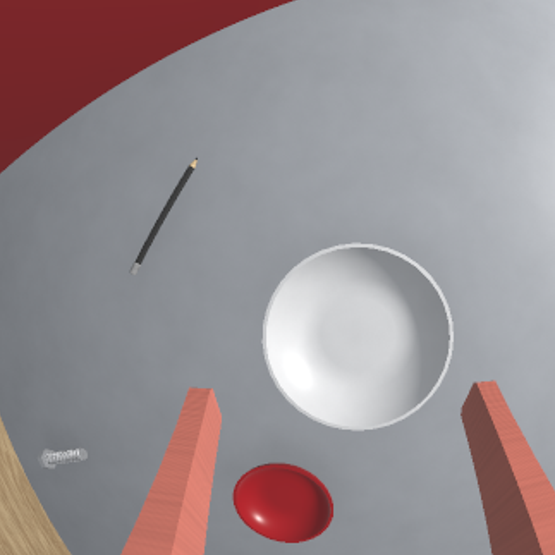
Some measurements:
What's the distance between the gripper's fingertips and the bowl seen at <358, 337>, in centimeters?
The fingertips are 20.2 centimetres from the bowl seen at <358, 337>.

I want to know how far the bowl seen at <284, 502> is from the camera. Measure in centimeters.
It's about 32.1 centimetres away.

Estimate the straight-line distance from the gripper tips to the bolt. Measure in centimeters.
About 44.0 centimetres from the bolt.

The pencil within 13 centimetres of the fingers' ends?
no

